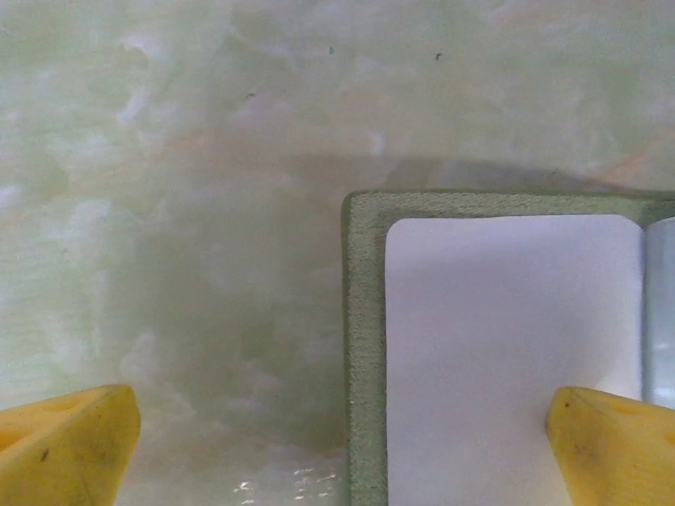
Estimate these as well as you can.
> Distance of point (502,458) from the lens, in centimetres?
~10.0 cm
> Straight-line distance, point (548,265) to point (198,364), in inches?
~3.7 in
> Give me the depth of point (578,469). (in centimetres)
~8.4 cm
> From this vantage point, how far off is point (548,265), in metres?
~0.103 m
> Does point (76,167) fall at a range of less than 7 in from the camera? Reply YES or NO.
YES
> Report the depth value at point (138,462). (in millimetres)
~110 mm
